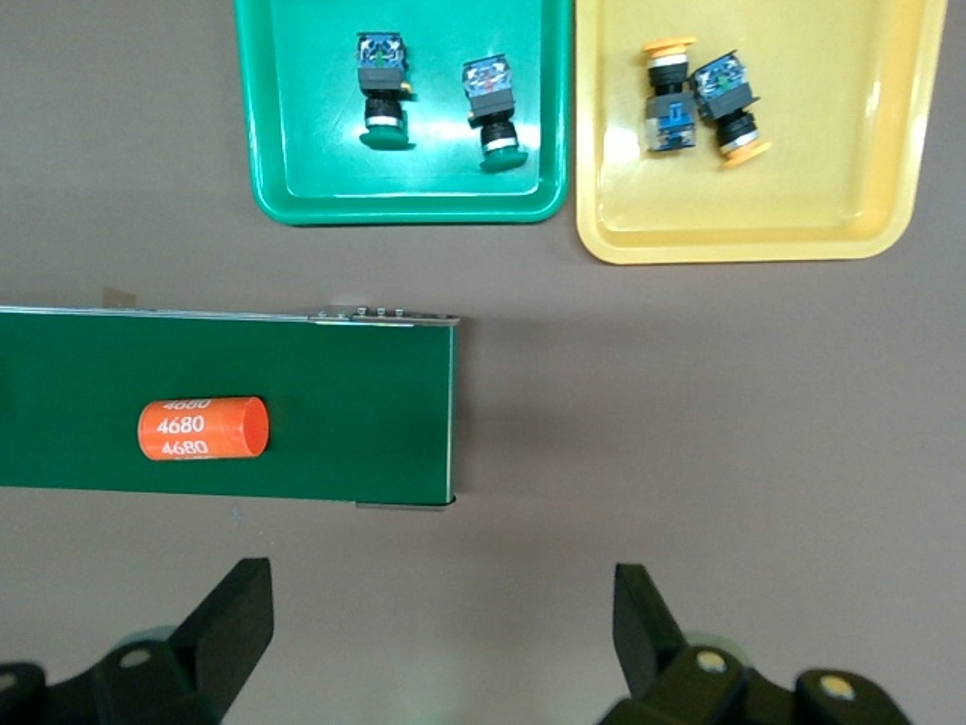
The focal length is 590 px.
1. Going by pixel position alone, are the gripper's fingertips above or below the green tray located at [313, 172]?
below
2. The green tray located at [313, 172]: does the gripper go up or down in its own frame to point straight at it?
up
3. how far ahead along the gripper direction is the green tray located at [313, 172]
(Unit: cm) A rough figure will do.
35 cm
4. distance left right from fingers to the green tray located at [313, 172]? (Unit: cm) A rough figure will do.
left: 13 cm
